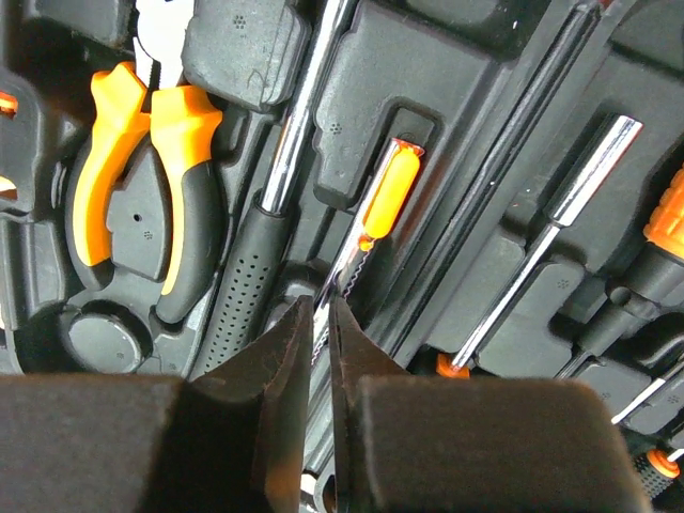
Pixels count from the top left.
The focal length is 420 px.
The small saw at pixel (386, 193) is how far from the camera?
Looks like 12.5 centimeters.
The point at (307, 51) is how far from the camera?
Looks like 11.9 centimeters.
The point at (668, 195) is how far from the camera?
Looks like 12.2 centimeters.
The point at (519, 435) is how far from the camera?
Looks like 3.1 centimeters.
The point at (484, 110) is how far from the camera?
Looks like 10.8 centimeters.
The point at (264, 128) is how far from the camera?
Looks like 14.1 centimeters.
